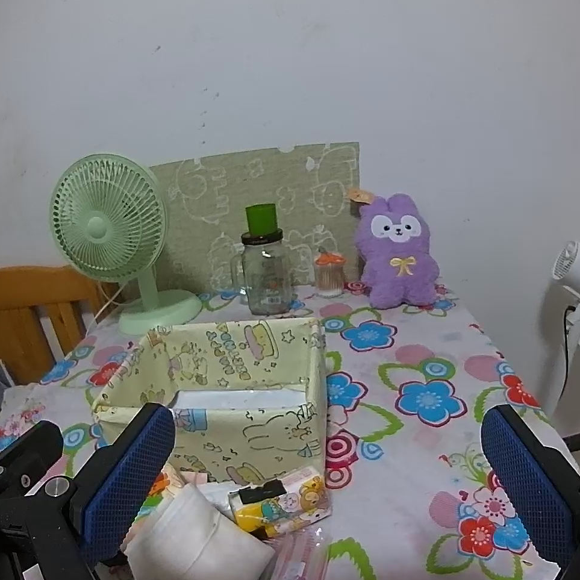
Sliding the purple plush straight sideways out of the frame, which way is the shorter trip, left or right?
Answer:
Right
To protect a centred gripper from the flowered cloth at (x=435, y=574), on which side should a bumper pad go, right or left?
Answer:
Right
